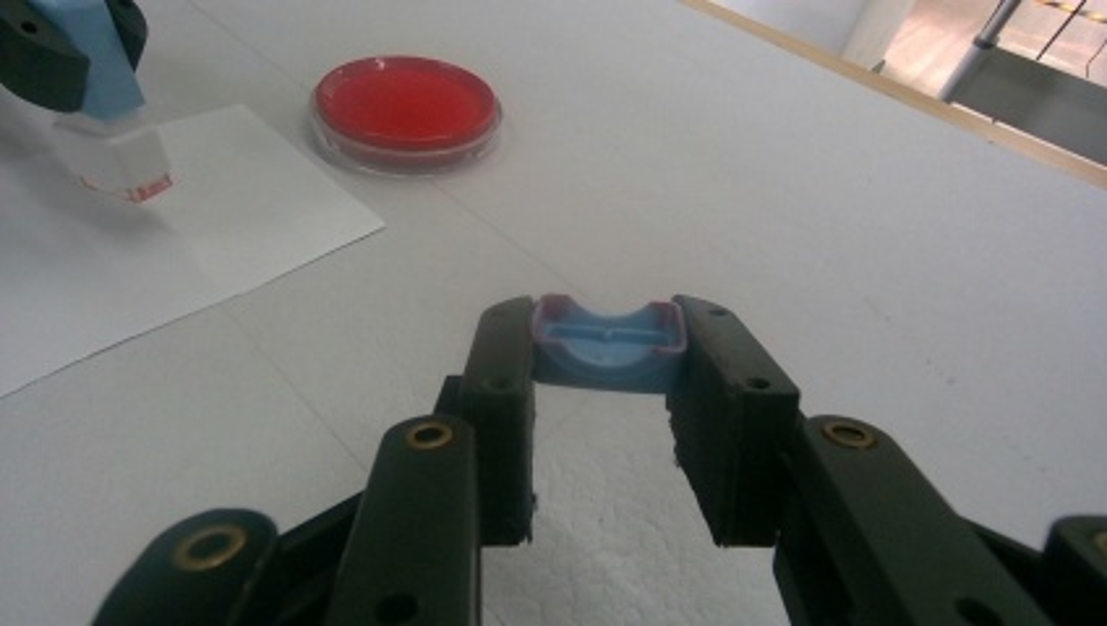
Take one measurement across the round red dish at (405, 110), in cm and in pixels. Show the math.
Physical size: about 7.4 cm
Edges: (317, 113), (499, 113)
Size in the image = 499 - 317 = 182 px
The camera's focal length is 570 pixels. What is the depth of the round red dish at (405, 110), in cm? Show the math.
Depth = focal length * physical size / size in the image = 570 * 7.4 / 182 = 23.2 cm
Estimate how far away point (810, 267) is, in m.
0.23
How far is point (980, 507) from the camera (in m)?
0.16
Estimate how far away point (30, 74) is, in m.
0.14
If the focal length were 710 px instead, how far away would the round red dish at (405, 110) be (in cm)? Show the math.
Depth = focal length * physical size / size in the image = 710 * 7.4 / 182 = 28.9 cm
